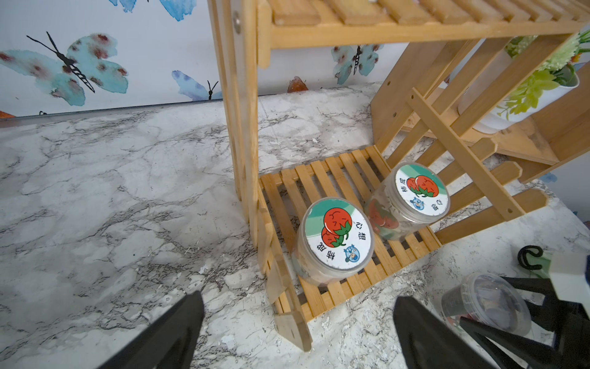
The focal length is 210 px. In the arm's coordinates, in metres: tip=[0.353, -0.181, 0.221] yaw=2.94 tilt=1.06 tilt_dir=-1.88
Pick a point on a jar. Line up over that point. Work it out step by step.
Jar: at (332, 251)
Going straight down, the gripper lands at: (269, 322)
Error right in the picture: about 0.055 m
Error up in the picture: about 0.055 m
Picture right, in the arm's axes = (cos(yaw), sin(yaw)) = (cos(2.94), sin(2.94)) = (-0.980, 0.200)
Picture up, in the arm's axes = (-sin(yaw), cos(yaw)) = (-0.200, -0.980)
Move = error right * picture right + error up * picture up = 0.055 * (-0.980, 0.200) + 0.055 * (-0.200, -0.980) = (-0.065, -0.043) m
Goal = tip + move = (0.353, -0.181) + (-0.065, -0.043) = (0.288, -0.224) m
Distance to move = sqrt((-0.065)^2 + (-0.043)^2) = 0.078 m
Already lined up (within 0.02 m)? 0.078 >= 0.02, so no
